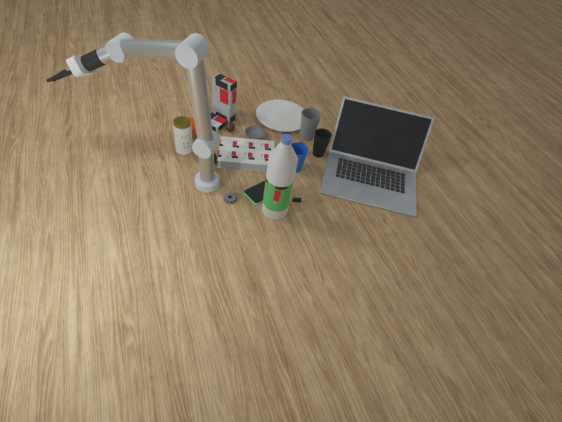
the cup at (309, 124) camera range - 1.5 m
camera depth of the point at (530, 104) - 2.0 m
the point at (431, 139) z distance from camera - 1.7 m
camera depth of the laptop at (376, 156) - 1.5 m
